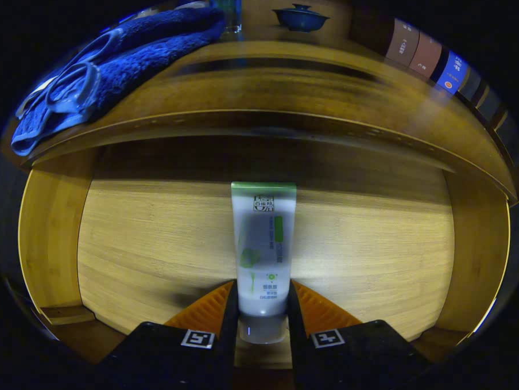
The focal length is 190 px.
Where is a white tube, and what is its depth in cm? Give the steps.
Location: (263, 244)
Edge pixels: (236, 263), (290, 264)
Span in pixels = √((290 - 236)² + (264 - 263)²) = 54 px
Real span ≈ 3.5 cm
Distance from the camera = focal length × real span / span in pixels = 190 × 3.5 / 54 = 12.3 cm
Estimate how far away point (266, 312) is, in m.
0.12
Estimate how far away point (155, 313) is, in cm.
14.7
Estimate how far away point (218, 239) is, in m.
0.16
